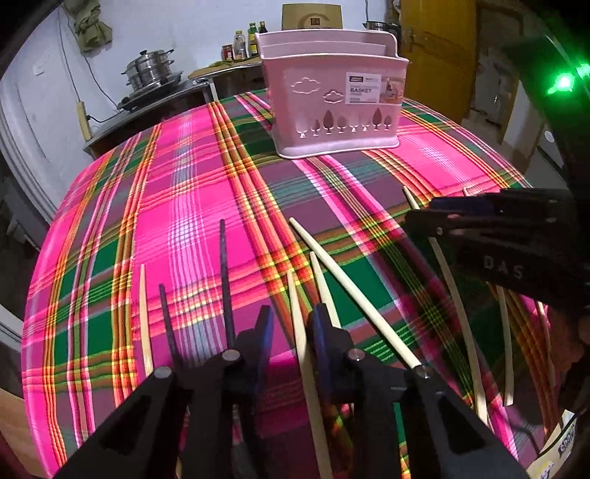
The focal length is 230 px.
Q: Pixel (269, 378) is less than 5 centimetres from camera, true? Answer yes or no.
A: no
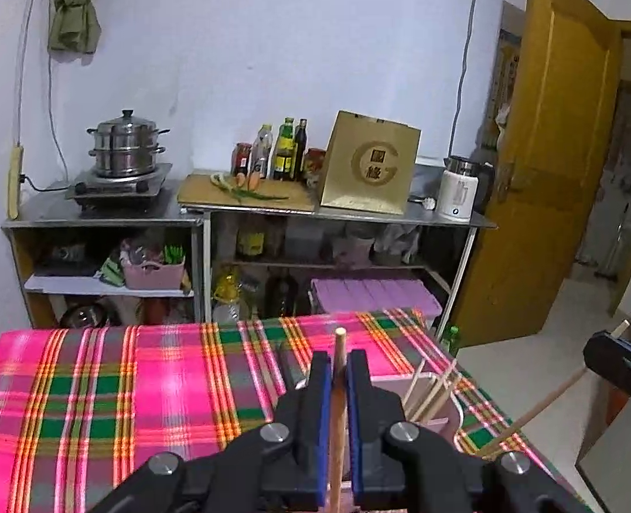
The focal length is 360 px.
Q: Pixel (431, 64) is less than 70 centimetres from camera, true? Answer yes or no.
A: no
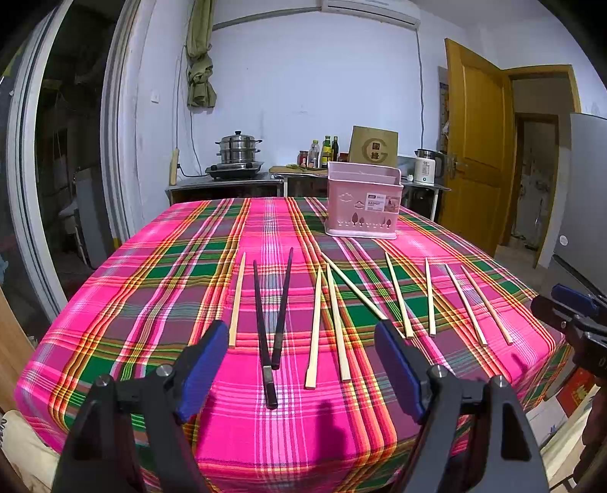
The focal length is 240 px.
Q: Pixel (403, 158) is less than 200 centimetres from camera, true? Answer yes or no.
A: yes
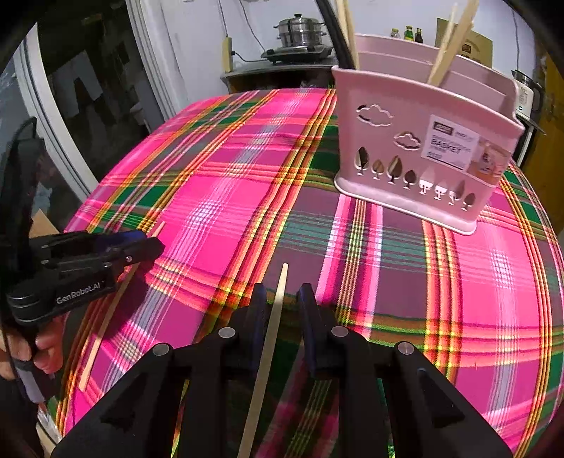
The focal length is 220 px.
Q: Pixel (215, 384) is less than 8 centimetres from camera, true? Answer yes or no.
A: yes
